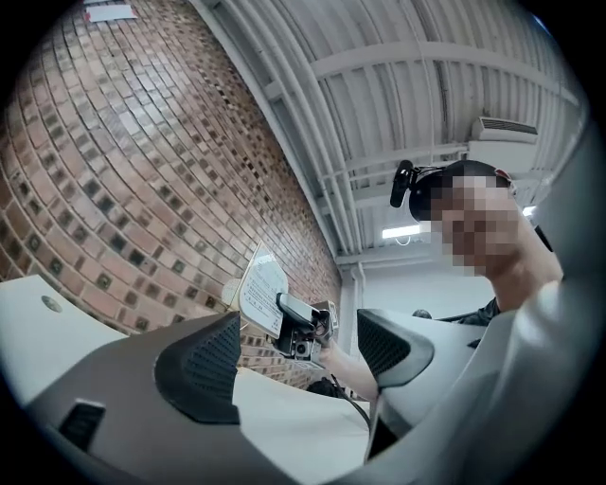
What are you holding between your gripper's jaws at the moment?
Nothing; there is open space between my gripper's two jaws.
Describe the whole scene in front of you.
I see an indoor space with a patterned brick wall on the left and a ceiling with beams and pipes above. A person wearing a black cap with a device attached to it is on the right, with their face pixelated. Between my gripper's jaws, further back, a hand is near a dark device with a pale, flat plate on it.
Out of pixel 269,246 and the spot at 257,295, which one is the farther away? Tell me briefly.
Pixel 269,246 is further.
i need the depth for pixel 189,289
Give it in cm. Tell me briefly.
The depth is 46.0 cm.
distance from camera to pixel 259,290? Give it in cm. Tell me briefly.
Pixel 259,290 sits about 19.7 cm away.
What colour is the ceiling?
The ceiling is white.
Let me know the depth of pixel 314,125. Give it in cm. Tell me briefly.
Its depth is about 113.2 cm.
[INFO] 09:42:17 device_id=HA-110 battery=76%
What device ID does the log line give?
HA-110
